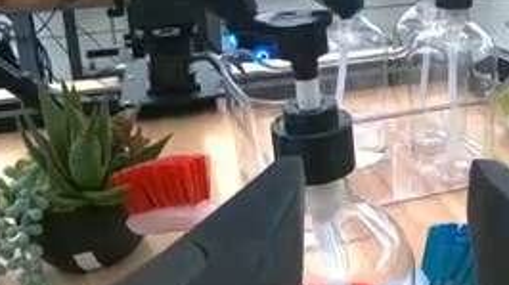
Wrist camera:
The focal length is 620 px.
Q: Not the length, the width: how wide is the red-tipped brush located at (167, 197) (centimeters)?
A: 5.7 cm.
